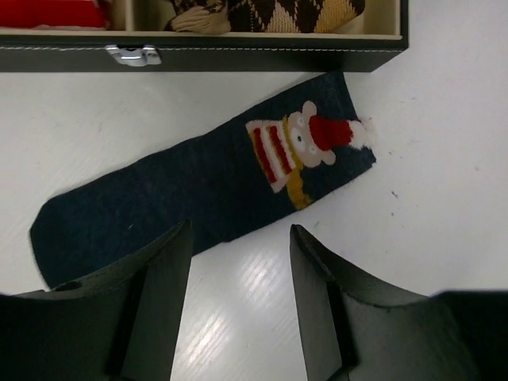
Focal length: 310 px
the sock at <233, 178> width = 8 centimetres
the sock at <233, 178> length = 24 centimetres
